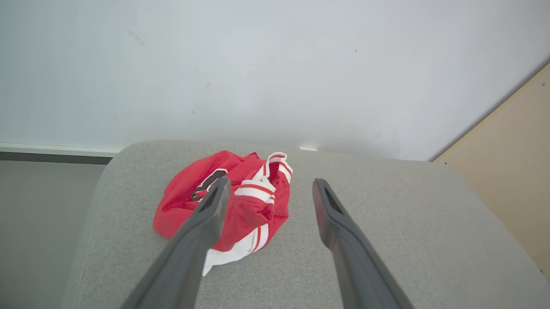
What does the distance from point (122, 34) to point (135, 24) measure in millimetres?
33

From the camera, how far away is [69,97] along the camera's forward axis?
1.418ft

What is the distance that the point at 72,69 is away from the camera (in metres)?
0.40

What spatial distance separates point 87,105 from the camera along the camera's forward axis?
1.486 ft

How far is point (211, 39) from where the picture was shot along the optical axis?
40.1 centimetres

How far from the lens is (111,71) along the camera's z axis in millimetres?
410

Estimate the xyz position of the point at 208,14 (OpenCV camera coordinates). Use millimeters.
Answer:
(-116, -284, 369)

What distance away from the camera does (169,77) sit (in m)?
0.44

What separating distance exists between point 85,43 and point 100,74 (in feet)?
0.19

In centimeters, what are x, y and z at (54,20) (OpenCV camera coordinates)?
(-37.7, -26.2, 33.3)

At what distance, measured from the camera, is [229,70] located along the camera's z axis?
450 mm

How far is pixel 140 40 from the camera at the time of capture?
1.251 feet

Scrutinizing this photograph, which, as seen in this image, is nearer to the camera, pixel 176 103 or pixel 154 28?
pixel 154 28

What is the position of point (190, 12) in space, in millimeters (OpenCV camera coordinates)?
(-146, -283, 362)

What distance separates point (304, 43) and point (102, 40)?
38.4 centimetres

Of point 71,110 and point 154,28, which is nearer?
point 154,28

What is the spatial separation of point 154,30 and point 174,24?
0.128 ft

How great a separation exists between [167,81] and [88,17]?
157 mm

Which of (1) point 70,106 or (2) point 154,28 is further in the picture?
(1) point 70,106

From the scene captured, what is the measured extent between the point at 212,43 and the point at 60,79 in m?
0.32

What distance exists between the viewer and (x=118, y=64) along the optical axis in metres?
0.40
